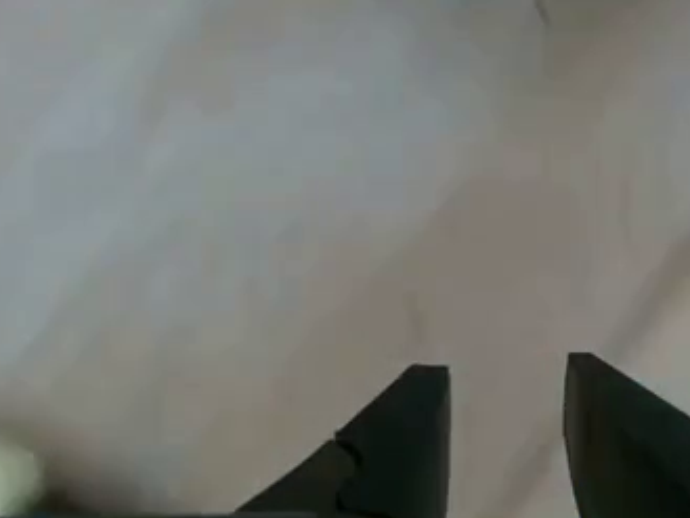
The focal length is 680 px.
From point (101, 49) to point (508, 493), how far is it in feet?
0.410

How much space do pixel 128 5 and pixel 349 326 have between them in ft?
0.262

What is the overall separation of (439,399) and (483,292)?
61mm

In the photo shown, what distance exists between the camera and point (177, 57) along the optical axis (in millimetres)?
145

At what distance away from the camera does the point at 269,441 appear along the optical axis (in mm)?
142

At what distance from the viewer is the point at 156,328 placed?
143 millimetres

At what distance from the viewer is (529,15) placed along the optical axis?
0.147m

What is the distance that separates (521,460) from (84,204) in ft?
0.342

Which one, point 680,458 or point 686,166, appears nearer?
point 680,458

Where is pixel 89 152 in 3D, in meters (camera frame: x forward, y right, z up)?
(0.144, -0.050, 0.022)

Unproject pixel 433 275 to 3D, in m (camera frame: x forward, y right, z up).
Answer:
(0.143, 0.019, -0.004)

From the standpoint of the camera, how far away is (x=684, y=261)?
0.473 ft

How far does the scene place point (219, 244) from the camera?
143 millimetres

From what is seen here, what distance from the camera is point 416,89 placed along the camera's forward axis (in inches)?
5.72

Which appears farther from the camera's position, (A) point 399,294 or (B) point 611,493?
(A) point 399,294

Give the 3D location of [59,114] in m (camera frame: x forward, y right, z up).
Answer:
(0.145, -0.056, 0.029)

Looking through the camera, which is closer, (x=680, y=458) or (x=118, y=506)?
(x=680, y=458)

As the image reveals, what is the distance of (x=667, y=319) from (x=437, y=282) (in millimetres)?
53

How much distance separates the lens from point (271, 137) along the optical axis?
5.70 inches

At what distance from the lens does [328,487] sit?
0.064 meters

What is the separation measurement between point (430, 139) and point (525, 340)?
0.048m
